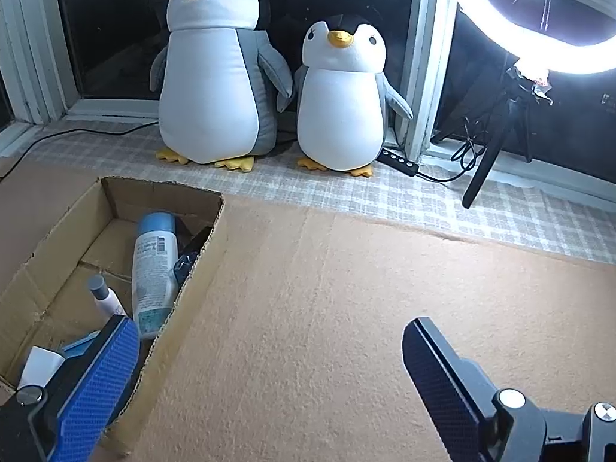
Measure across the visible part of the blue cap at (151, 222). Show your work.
Actual size ≈ 4.0 cm
Edge pixels: (138, 224), (175, 221)
Apparent size = √((175 − 138)² + (224 − 221)²) = 37 px
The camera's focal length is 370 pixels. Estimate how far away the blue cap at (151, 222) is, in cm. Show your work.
Depth = focal length × actual size / apparent size = 370 × 4.0 / 37 = 40.0 cm
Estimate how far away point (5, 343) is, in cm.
27.8
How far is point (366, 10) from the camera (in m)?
0.46
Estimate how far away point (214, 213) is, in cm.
39.0
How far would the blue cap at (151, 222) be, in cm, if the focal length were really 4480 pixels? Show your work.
Depth = focal length × actual size / apparent size = 4480 × 4.0 / 37 = 484.3 cm
